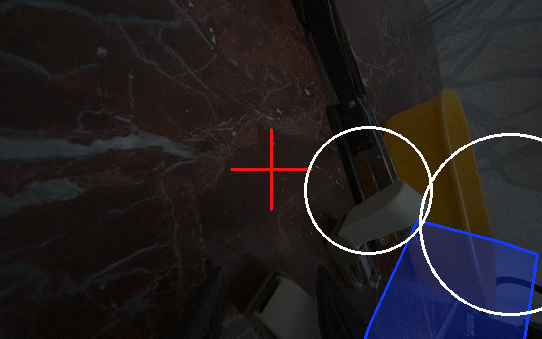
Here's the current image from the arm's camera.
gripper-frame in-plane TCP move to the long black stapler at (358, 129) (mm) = right by 82 and up by 40
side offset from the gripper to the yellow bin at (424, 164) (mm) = right by 174
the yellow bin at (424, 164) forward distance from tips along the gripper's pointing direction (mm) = 127
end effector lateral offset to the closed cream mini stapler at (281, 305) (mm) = right by 6
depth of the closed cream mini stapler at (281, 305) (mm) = 91
